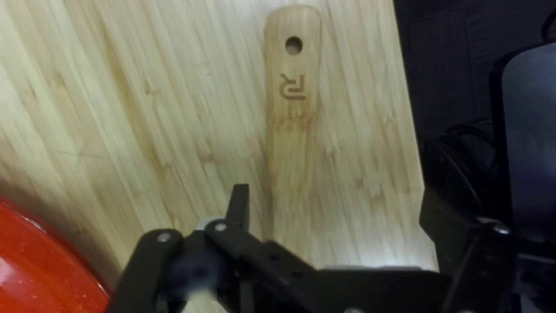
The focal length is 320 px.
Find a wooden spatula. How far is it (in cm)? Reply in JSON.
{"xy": [292, 143], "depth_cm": 15.3}
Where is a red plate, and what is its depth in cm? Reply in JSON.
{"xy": [44, 270], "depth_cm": 16.6}
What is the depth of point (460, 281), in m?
0.080
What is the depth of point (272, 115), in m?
0.149
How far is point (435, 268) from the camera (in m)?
0.180
